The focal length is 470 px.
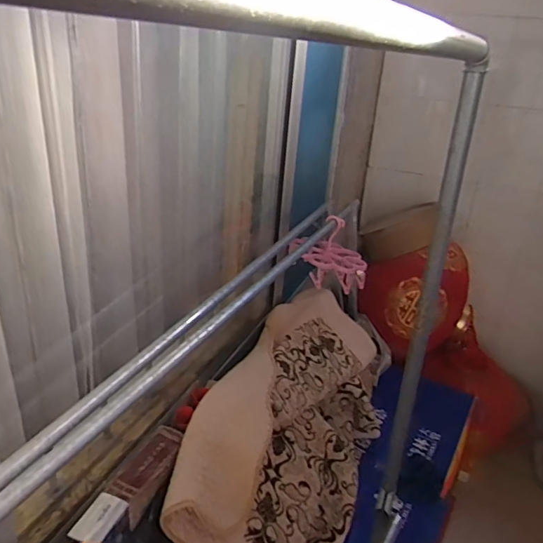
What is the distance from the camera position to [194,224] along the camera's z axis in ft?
4.481

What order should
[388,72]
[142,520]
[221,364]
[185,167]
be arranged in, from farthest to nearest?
[388,72], [185,167], [221,364], [142,520]

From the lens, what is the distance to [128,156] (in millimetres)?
1124

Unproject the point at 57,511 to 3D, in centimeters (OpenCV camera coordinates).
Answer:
(-38.1, 42.7, 84.4)

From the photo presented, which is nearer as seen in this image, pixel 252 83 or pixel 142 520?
pixel 142 520

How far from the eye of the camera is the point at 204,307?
0.918m

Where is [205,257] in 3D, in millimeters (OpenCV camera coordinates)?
(-197, -41, 1410)

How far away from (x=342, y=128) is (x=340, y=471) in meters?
1.114

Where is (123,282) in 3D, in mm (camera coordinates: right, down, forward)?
(-385, 28, 1233)

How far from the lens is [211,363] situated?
1.182 m

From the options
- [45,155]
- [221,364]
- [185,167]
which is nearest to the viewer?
[45,155]

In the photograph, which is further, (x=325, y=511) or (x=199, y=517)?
(x=325, y=511)

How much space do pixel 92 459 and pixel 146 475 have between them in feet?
0.619

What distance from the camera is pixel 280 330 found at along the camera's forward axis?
4.386 ft

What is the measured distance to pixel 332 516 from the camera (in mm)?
1201

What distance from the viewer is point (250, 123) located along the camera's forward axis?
1263 millimetres

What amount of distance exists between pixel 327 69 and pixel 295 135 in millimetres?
356

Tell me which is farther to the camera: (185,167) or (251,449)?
(185,167)

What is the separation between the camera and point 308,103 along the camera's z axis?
1417mm

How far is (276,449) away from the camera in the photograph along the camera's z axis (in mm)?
1160

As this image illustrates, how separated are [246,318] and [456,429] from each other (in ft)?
2.540

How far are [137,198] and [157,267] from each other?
253mm

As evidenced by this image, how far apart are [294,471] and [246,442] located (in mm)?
261
